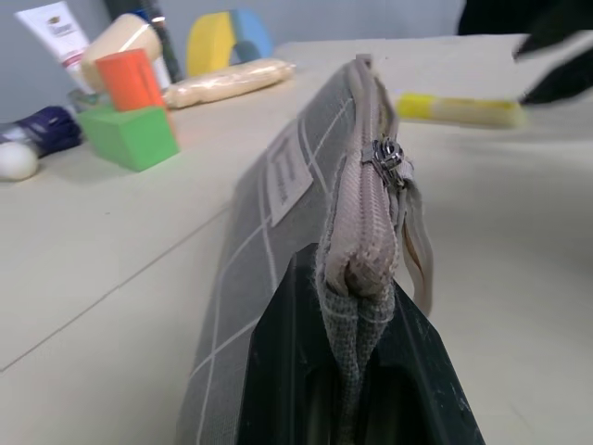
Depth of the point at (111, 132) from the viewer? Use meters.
0.370
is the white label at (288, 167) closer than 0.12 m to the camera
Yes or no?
no
